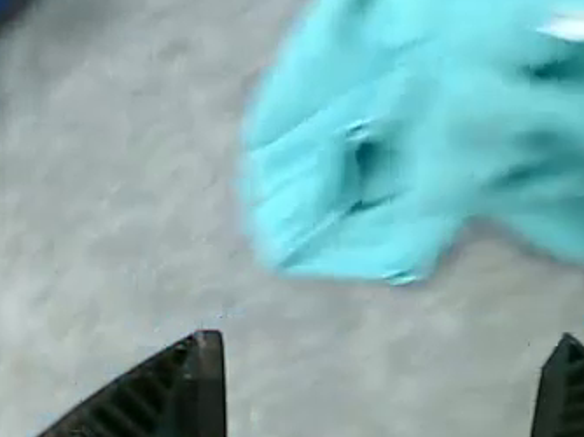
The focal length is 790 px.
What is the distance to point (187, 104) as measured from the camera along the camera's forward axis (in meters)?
0.269

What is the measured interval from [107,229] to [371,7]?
0.115 metres

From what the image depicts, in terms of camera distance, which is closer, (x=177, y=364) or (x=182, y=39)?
(x=177, y=364)

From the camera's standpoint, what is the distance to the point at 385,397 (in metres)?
0.287

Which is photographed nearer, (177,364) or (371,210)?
(177,364)

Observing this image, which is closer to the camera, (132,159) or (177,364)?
(177,364)

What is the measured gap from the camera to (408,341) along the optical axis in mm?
285

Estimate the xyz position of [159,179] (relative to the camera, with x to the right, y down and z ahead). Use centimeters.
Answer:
(-4.5, -1.4, 27.1)

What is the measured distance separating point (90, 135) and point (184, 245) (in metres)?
0.049

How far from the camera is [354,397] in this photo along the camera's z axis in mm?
286

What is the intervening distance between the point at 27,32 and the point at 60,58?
14 millimetres

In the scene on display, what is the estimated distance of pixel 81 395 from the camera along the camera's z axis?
27.8cm

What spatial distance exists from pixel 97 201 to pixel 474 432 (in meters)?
0.158

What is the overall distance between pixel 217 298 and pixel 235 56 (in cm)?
8.3

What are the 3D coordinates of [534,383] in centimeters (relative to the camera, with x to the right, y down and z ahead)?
(8.7, 5.9, 29.0)

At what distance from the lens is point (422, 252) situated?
274 mm

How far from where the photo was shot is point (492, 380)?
0.948 ft

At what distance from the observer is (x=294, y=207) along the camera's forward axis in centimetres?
26.6

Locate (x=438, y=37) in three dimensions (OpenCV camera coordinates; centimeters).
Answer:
(4.5, -5.6, 25.1)

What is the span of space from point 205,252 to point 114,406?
0.545 feet

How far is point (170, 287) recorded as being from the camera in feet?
0.905
